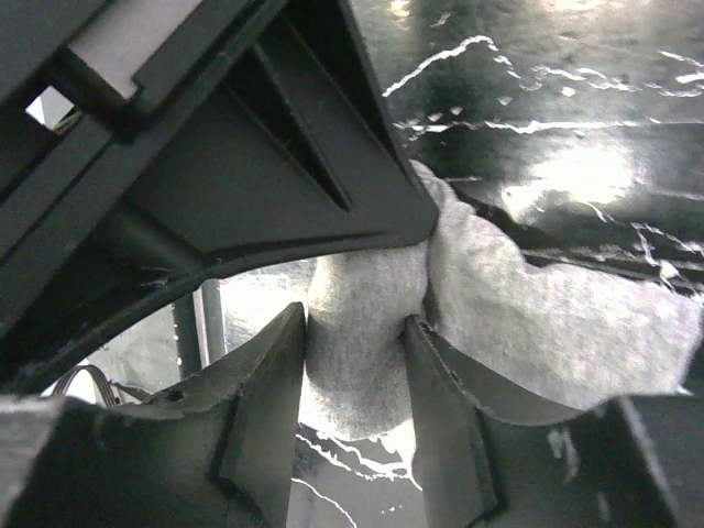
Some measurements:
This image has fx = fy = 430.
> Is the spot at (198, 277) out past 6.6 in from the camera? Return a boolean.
false
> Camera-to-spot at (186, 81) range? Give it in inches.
roughly 2.6 in
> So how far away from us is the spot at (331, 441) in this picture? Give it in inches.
roughly 7.9 in
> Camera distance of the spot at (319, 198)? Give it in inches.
roughly 4.0 in
